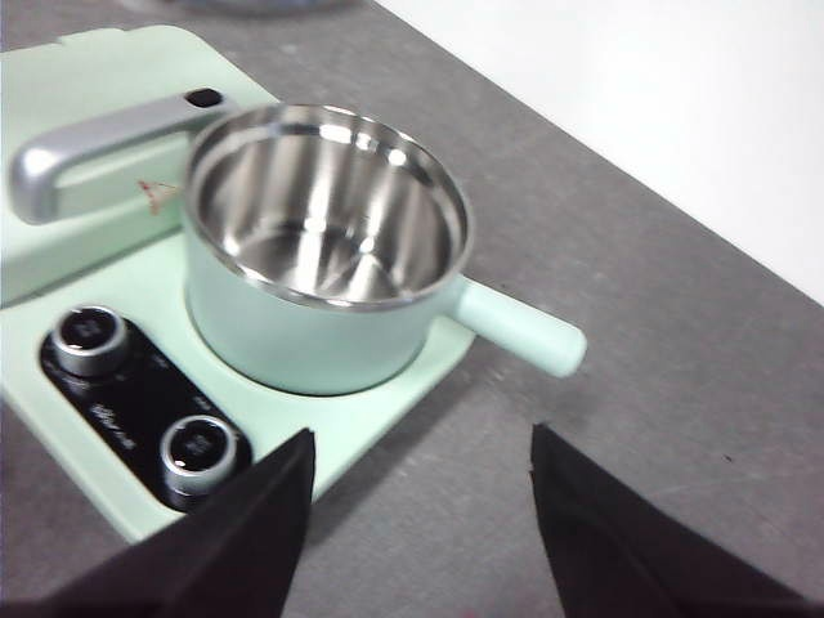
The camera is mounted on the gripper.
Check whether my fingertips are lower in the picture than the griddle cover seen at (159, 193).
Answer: yes
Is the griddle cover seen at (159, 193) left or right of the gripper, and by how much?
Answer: left by 6.2 inches
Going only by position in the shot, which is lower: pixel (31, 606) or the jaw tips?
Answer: pixel (31, 606)
